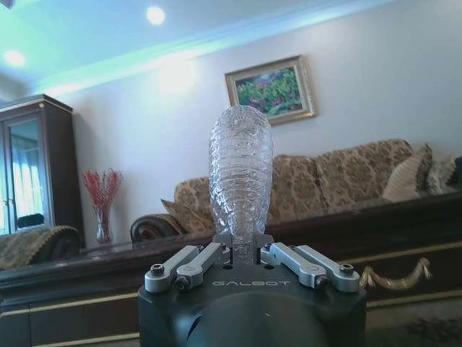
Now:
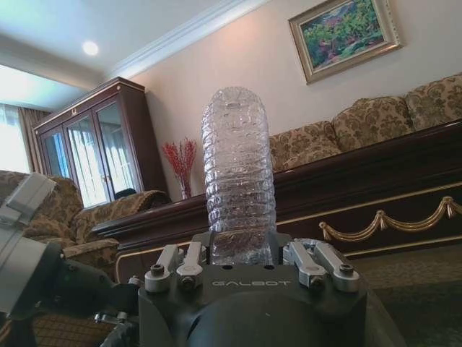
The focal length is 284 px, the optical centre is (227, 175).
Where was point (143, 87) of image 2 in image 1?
[70, 109]
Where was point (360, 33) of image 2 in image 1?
[284, 98]
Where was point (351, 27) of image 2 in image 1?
[277, 92]
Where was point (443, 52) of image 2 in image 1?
[345, 127]
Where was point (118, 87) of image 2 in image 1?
[41, 105]
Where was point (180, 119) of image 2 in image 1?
[107, 148]
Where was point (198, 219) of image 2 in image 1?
[100, 278]
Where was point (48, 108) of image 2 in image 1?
out of view
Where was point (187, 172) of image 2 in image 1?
[107, 204]
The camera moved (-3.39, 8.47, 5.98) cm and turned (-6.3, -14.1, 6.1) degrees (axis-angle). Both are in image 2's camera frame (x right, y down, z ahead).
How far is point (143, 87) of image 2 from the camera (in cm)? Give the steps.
Match in image 1: (70, 109)
Lens distortion: small
Corrected for the turn = (70, 109) rotated by (6.3, 14.1, -6.1) degrees = (142, 96)
Parallax in y = 96 − 87 = 9 px, too small to triangulate
Depth by eye ≈ 340.7 cm
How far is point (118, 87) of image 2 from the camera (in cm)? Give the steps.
Match in image 1: (41, 105)
Lens distortion: small
Corrected for the turn = (41, 105) rotated by (6.3, 14.1, -6.1) degrees = (118, 96)
Parallax in y = 96 − 87 = 9 px, too small to triangulate
Depth by eye ≈ 306.7 cm
